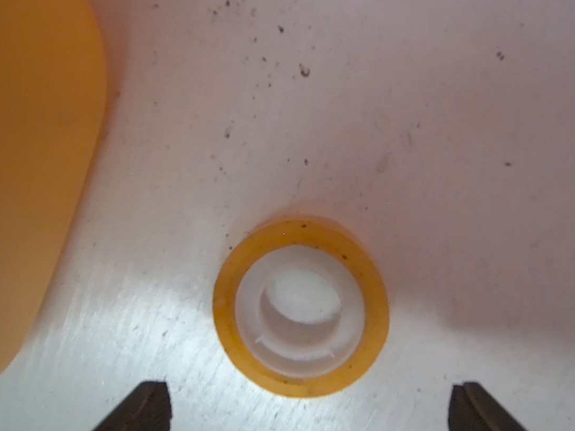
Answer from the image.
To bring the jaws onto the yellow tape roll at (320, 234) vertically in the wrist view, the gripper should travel 3.1 centimeters up.
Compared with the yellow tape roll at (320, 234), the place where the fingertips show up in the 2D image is lower.
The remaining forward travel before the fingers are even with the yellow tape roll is 3.0 centimeters.
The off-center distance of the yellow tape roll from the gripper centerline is 0.1 centimeters left.
